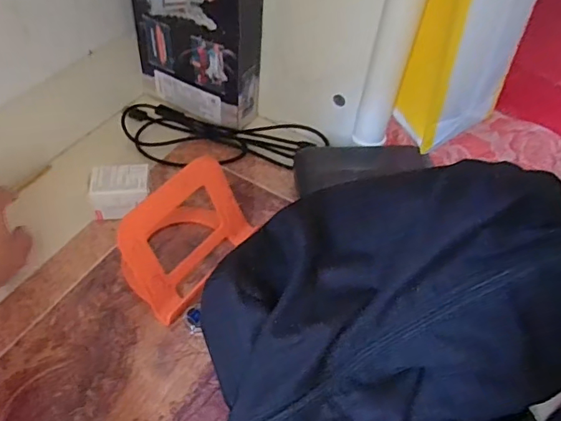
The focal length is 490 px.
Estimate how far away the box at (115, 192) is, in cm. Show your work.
Endpoints: (88, 191), (149, 191)
Physical size ≈ 6.4 cm
Size in pixels = 149 - 88 = 61 px
Distance = focal length * physical size / size in pixels = 490 * 6.4 / 61 = 51.4 cm
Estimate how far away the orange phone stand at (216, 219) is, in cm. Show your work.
Endpoints: (128, 285), (233, 194)
Physical size ≈ 13.1 cm
Size in pixels = sqrt((233 - 128)^2 + (285 - 194)^2) = 139 px
Distance = focal length * physical size / size in pixels = 490 * 13.1 / 139 = 46.2 cm
